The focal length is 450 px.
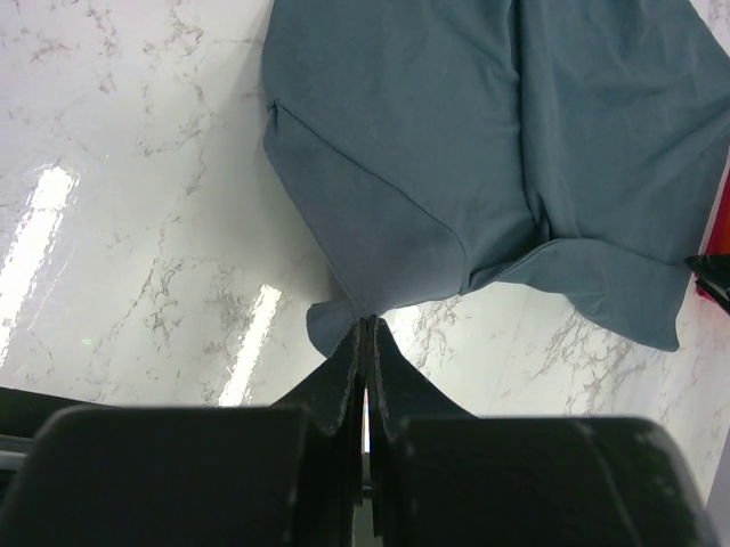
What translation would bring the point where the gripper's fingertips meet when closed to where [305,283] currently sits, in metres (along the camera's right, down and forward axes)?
(-0.045, -0.013, 0.169)

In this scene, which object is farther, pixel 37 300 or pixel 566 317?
pixel 566 317

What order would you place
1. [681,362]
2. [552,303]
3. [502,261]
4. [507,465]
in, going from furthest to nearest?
[681,362] → [552,303] → [502,261] → [507,465]

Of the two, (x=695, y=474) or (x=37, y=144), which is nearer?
(x=37, y=144)

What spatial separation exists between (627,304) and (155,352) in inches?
18.58

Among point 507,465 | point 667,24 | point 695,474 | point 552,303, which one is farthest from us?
point 695,474

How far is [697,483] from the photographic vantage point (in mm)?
646

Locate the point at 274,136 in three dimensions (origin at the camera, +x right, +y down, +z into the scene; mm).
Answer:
(-62, -89, 286)

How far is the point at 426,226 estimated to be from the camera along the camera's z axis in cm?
34.3

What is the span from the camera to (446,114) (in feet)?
1.164

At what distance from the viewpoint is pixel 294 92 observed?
11.45 inches

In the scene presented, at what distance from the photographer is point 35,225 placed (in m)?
0.239

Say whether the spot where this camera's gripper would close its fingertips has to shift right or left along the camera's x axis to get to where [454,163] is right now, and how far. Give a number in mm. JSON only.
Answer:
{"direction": "right", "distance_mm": 69}

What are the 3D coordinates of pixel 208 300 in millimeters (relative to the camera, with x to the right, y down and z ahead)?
(-105, 16, 288)

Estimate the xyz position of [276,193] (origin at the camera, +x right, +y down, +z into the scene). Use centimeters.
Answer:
(-6.4, -5.6, 30.1)

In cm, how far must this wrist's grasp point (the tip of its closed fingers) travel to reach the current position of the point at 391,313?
20.9

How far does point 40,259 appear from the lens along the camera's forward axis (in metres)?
0.242

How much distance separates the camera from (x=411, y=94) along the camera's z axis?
1.103 ft

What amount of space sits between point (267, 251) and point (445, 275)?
0.462 feet

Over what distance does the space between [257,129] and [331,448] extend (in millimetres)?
281

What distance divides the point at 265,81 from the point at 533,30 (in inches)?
9.61

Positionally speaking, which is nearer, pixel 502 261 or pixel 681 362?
pixel 502 261

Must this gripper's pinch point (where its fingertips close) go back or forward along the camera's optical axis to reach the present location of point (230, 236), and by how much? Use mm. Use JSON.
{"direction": "forward", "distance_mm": 140}

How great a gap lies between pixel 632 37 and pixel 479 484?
1.877ft

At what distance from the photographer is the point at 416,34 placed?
13.26 inches

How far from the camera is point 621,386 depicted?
52.4 centimetres

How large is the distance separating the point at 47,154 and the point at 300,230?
0.491 feet
